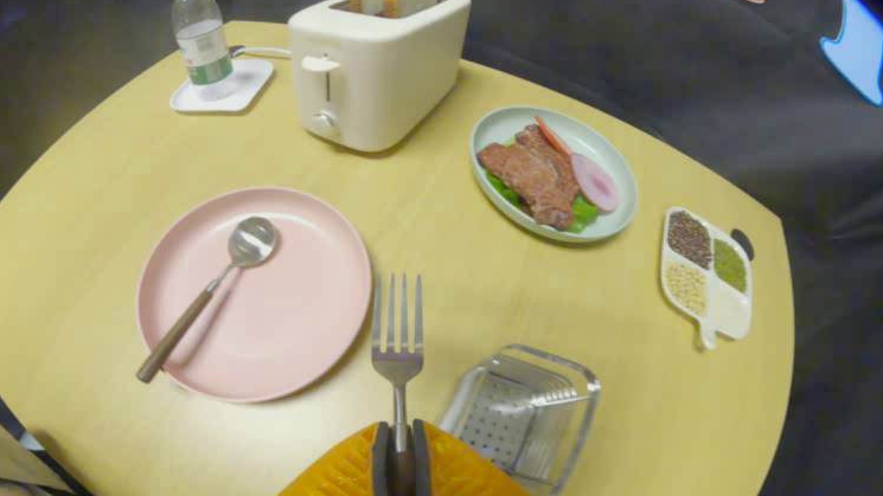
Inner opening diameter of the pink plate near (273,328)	19.8 centimetres
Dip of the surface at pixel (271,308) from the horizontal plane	0 degrees
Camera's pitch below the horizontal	62 degrees
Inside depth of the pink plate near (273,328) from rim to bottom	2.5 centimetres
